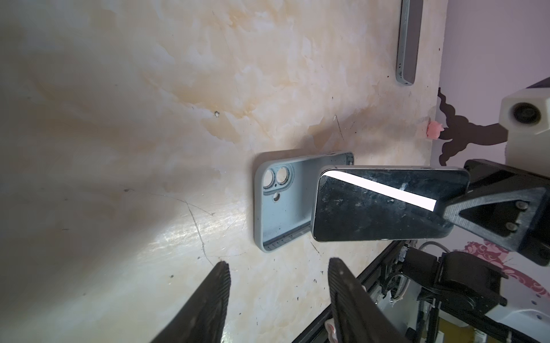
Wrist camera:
Query: What lateral direction in this image must the phone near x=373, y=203 travel to become aligned with the gripper?
1: right
2: left
Result: 2
Query: Quick one: in the image, is the grey case near x=283, y=211 right of the phone or left of it?
1: left
2: right
Result: 1
Query: Does a 5 inches forward stroke of the gripper carry the fingertips past the phone?
1: No
2: Yes
Result: 2
